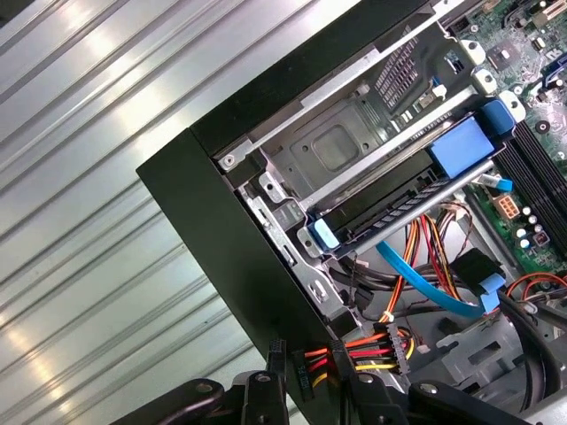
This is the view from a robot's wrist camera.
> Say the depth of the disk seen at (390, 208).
18.6 cm.
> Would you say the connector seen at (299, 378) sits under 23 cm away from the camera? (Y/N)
Y.
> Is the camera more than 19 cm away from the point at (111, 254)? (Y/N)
Y.
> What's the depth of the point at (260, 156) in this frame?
17.5 cm.
